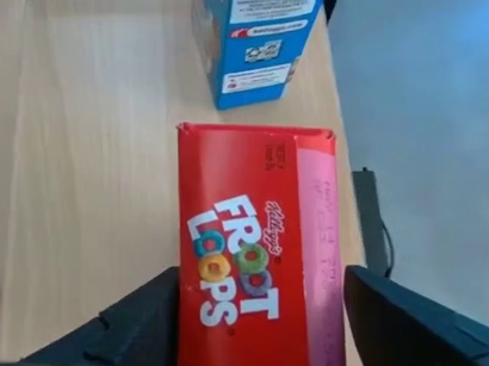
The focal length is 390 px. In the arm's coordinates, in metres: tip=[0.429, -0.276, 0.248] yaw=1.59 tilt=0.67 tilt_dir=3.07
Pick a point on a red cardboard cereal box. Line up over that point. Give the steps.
Red cardboard cereal box: pixel (261, 361)
Going straight down, the gripper lands at: (269, 280)
Offset right in the picture ≈ -0.006 m
Offset up in the picture ≈ -0.020 m
Picture right, in the arm's axes = (cos(yaw), sin(yaw)) = (cos(1.59), sin(1.59)) = (-0.019, 1.000)
Picture up, in the arm's axes = (-sin(yaw), cos(yaw)) = (-1.000, -0.019)
Move = offset right · picture right + offset up · picture up = -0.006 · (-0.019, 1.000) + (-0.020) · (-1.000, -0.019) = (0.020, -0.006) m
Goal = tip + move = (0.429, -0.276) + (0.020, -0.006) = (0.449, -0.282) m
Distance to move = √(0.020² + (-0.006)²) = 0.021 m
Lined up already (within 0.02 m)? 0.021 ≥ 0.02, so no
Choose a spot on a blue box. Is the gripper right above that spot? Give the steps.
Blue box: pixel (251, 31)
Going straight down, the gripper lands at: (269, 280)
Offset right in the picture ≈ -0.001 m
Offset up in the picture ≈ 0.113 m
Picture right, in the arm's axes = (cos(yaw), sin(yaw)) = (cos(1.59), sin(1.59)) = (-0.019, 1.000)
Picture up, in the arm's axes = (-sin(yaw), cos(yaw)) = (-1.000, -0.019)
Move = offset right · picture right + offset up · picture up = -0.001 · (-0.019, 1.000) + 0.113 · (-1.000, -0.019) = (-0.113, -0.003) m
Goal = tip + move = (0.429, -0.276) + (-0.113, -0.003) = (0.316, -0.279) m
Distance to move = √((-0.113)² + (-0.003)²) = 0.113 m
Lined up (within 0.02 m)? 0.113 ≥ 0.02, so no
